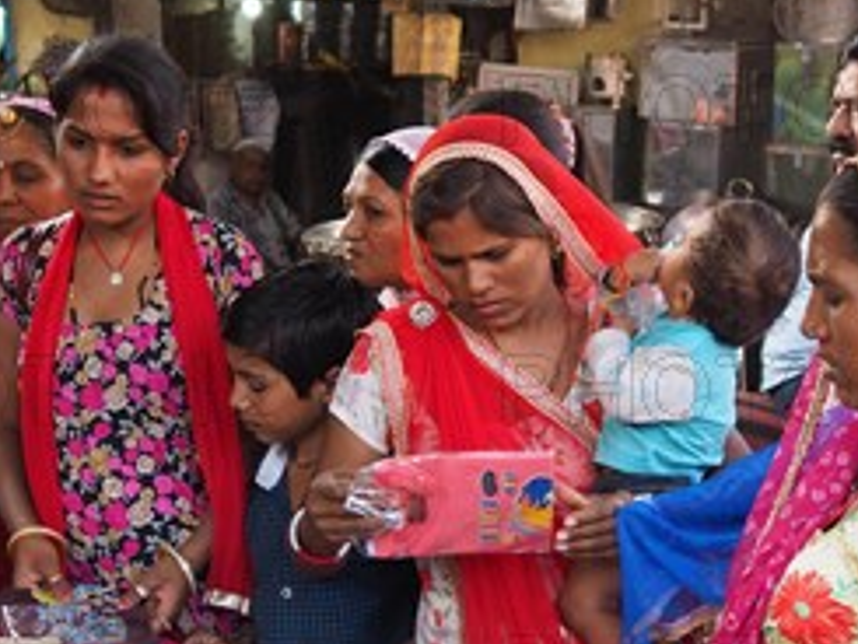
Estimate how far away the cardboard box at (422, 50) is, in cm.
692.6
